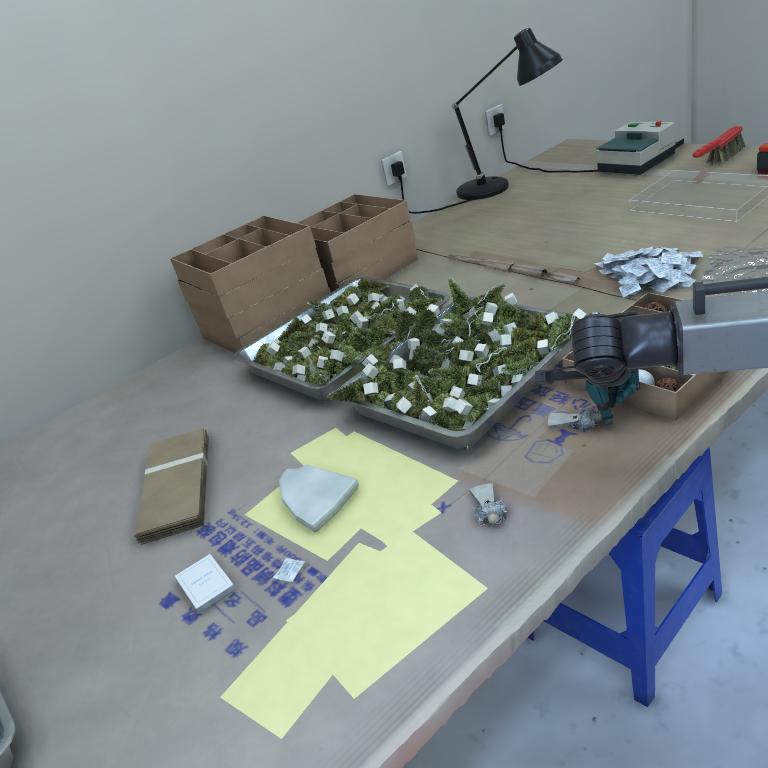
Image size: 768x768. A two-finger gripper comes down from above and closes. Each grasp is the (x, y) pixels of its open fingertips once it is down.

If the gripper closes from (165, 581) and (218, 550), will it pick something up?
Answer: No

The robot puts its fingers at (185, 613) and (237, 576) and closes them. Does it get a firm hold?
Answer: Yes

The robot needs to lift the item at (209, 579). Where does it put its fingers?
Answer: [[180, 600], [230, 569]]

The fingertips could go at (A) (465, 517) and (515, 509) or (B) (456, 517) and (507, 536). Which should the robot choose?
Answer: A

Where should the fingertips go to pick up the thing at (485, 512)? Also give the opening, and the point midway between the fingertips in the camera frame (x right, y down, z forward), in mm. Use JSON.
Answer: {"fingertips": [[460, 514], [515, 502]], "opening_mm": 85, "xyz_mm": [157, 187, 1064]}

